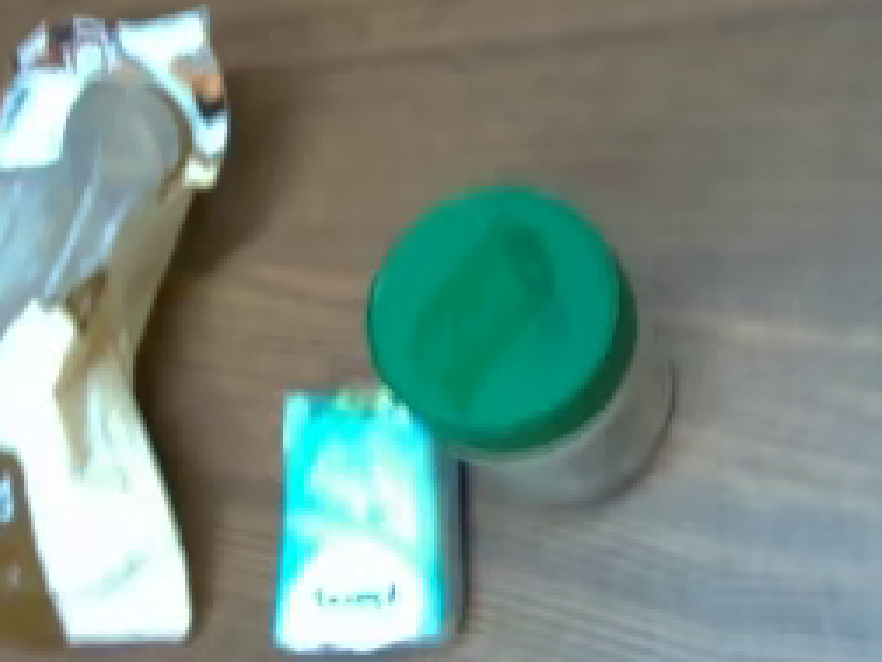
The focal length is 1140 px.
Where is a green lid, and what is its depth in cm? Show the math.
Location: (498, 295)
Edges: (412, 228), (595, 411)
Span in pixels = sqrt((595 - 412)^2 + (411 - 228)^2) = 259 px
True span: about 6.6 cm
Distance = focal length * true span / span in pixels = 1140 * 6.6 / 259 = 29.1 cm
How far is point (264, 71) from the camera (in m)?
0.440
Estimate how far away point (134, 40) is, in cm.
41.4
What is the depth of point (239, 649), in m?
0.353
